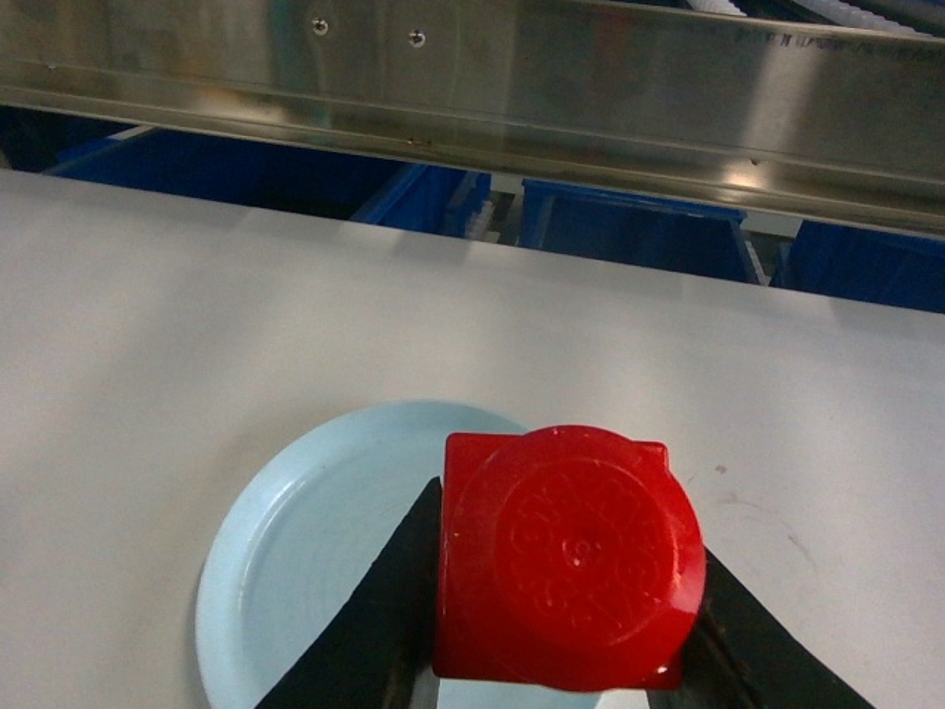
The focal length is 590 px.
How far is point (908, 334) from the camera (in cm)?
41.0
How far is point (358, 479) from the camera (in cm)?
30.2
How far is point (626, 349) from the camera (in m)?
0.385
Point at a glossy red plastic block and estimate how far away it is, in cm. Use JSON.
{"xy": [572, 553], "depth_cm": 6.5}
